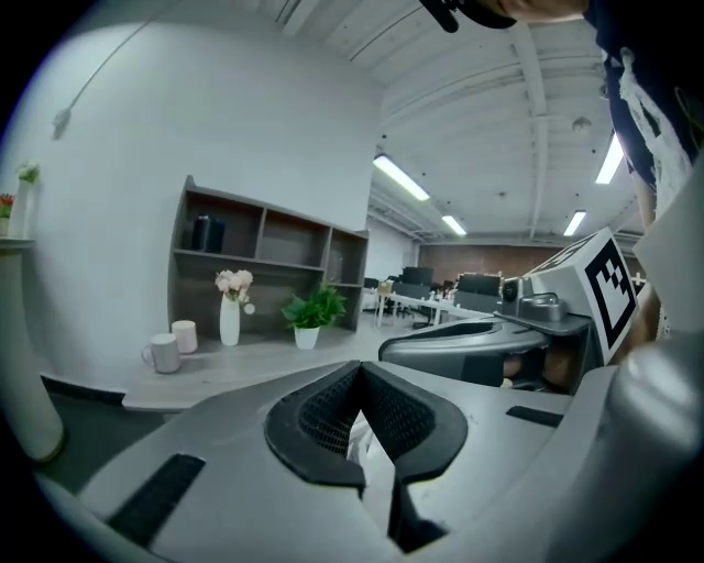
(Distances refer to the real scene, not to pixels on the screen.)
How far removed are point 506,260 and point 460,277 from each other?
3.114 m

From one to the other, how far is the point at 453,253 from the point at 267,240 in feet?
18.740

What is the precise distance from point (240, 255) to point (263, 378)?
1.642ft

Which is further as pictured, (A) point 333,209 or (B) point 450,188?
(B) point 450,188

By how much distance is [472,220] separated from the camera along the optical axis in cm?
365.6

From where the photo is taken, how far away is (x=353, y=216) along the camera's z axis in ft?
3.303

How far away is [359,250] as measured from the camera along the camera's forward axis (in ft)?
3.229

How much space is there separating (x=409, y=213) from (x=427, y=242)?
2.181 m

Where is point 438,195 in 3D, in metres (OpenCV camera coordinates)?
(1.714, -1.772, 2.986)

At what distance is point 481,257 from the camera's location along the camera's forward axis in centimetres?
434.4

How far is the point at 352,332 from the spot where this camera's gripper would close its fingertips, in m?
0.852

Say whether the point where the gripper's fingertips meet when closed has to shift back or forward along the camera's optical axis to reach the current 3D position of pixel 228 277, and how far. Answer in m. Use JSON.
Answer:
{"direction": "forward", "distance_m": 0.378}

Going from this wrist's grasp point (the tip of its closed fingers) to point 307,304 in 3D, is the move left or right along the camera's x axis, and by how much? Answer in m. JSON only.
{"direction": "left", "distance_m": 0.201}

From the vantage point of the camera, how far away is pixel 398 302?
153.05 inches

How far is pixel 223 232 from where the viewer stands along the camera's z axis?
522mm

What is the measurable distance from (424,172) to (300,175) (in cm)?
252.1

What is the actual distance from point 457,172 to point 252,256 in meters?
3.042

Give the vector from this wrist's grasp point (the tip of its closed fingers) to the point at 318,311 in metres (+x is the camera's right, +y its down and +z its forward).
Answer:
(-0.149, 0.065, 0.515)

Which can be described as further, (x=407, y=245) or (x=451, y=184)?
(x=407, y=245)

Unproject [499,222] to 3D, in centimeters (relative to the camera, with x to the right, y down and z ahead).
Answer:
(364.9, -147.5, 326.7)

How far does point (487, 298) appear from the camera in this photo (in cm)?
193.8

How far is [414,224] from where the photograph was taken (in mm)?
4795

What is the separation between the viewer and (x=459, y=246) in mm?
4882

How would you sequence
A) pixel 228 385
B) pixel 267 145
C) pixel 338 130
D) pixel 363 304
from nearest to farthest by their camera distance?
pixel 228 385 < pixel 267 145 < pixel 338 130 < pixel 363 304

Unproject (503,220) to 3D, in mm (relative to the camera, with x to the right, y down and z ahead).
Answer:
(3621, -1485, 3122)

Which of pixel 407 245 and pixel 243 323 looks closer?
pixel 243 323

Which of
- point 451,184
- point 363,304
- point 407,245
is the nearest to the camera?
point 451,184
